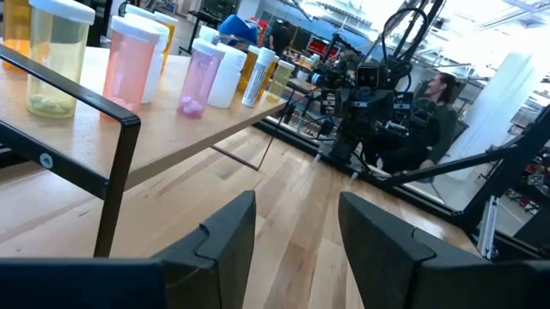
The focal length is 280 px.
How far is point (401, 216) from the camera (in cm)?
62.1
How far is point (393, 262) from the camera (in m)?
0.067
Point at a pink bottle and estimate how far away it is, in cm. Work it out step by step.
Position in the image: (207, 56)
Opposite edges: (184, 114), (210, 44)
Size in pixels = √((210 - 184)² + (114 - 44)²) = 75 px
Physical size ≈ 6.1 cm
Distance = focal length · physical size / size in pixels = 280 · 6.1 / 75 = 22.8 cm
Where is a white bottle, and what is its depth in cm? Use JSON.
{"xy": [228, 75], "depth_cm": 28.8}
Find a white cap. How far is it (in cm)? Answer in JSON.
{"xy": [131, 28], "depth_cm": 15.2}
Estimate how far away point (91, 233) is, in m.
0.269
